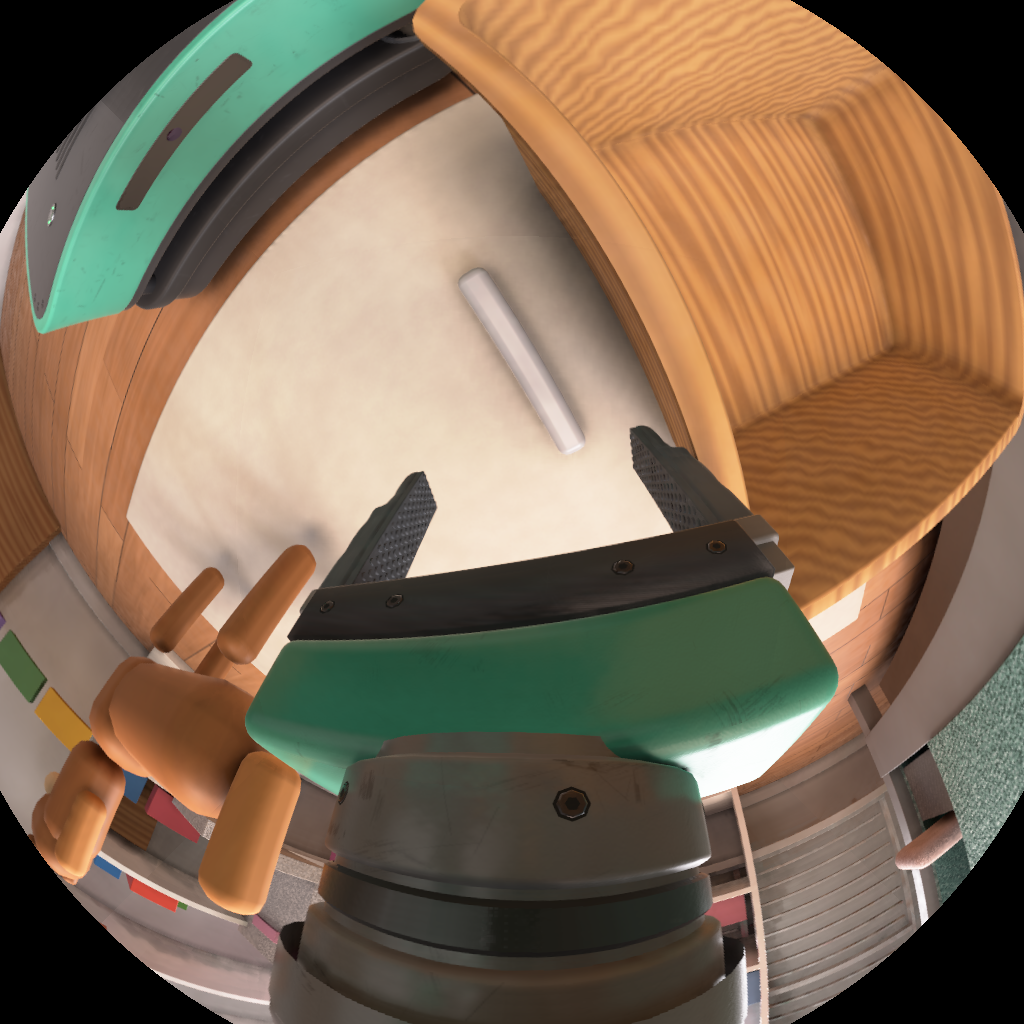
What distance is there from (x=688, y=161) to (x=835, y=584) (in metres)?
0.39

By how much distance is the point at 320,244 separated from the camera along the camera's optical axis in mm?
253

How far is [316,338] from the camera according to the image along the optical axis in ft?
1.01

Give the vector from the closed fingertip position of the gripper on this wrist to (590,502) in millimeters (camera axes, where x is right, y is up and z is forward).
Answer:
(80, -12, 204)

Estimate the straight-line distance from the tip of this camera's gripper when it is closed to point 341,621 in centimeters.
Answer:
13.1

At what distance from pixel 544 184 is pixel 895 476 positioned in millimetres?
363

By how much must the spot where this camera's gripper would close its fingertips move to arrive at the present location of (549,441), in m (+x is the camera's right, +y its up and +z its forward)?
(0.030, 0.050, 0.172)

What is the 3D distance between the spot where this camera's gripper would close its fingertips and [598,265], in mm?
163

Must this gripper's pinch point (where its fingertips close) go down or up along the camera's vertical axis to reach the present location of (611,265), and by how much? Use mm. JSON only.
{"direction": "up", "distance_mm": 62}

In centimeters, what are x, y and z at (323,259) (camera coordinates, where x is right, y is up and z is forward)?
(-19.7, 26.3, 26.3)

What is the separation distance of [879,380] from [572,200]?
0.43 metres

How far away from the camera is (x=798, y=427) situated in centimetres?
27.0

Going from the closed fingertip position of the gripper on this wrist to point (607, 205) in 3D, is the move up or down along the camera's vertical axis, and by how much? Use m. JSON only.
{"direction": "up", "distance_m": 0.082}

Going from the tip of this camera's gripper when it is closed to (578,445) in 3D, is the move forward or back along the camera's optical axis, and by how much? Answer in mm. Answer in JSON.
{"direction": "forward", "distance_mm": 142}

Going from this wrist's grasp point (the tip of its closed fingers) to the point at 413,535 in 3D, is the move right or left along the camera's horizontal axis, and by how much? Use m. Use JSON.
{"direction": "left", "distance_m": 0.055}

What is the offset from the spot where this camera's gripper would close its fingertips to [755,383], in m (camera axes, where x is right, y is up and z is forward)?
(0.252, 0.115, 0.112)

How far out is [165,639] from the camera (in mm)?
298

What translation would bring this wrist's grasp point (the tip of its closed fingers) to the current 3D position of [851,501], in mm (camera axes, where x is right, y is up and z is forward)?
(264, -15, 4)

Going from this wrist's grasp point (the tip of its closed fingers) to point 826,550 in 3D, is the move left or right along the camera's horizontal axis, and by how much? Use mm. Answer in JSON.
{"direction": "right", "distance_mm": 220}

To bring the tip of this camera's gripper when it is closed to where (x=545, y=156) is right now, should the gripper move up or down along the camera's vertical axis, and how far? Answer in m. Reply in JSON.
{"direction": "up", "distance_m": 0.100}
